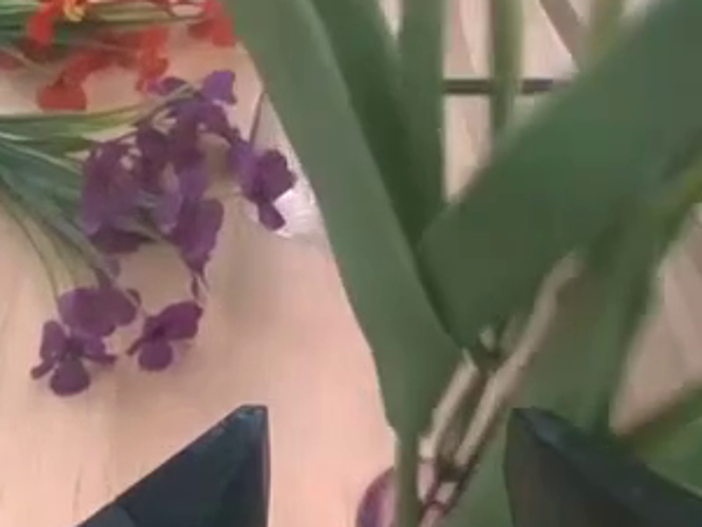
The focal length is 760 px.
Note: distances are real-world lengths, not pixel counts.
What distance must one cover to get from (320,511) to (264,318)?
0.095 metres

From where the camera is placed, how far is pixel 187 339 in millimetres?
329

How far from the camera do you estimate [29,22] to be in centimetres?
39.5

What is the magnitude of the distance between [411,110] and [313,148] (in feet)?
0.043

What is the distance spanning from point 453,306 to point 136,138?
0.285m

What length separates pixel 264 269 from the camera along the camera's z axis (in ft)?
1.205

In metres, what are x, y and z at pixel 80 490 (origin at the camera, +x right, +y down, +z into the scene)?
(-0.105, 0.088, 0.280)

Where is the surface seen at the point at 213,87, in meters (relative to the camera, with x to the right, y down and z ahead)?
(-0.069, -0.087, 0.380)

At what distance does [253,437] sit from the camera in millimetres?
92

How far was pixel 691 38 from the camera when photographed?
67 millimetres

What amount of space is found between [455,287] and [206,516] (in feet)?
0.133

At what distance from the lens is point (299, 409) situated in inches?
12.68

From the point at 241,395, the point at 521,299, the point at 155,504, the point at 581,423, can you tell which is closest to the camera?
the point at 155,504

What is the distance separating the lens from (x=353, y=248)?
0.092m

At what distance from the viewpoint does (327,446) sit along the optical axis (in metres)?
0.313

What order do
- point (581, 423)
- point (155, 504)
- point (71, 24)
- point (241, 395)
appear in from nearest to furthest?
point (155, 504) < point (581, 423) < point (241, 395) < point (71, 24)

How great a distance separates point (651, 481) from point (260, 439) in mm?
46

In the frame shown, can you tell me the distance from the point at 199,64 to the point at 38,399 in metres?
0.236

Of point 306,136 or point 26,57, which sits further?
point 26,57

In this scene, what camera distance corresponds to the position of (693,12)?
0.066m

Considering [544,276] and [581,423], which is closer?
[544,276]

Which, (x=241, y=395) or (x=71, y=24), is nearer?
(x=241, y=395)

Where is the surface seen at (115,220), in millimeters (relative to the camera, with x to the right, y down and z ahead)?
(-107, -19, 338)
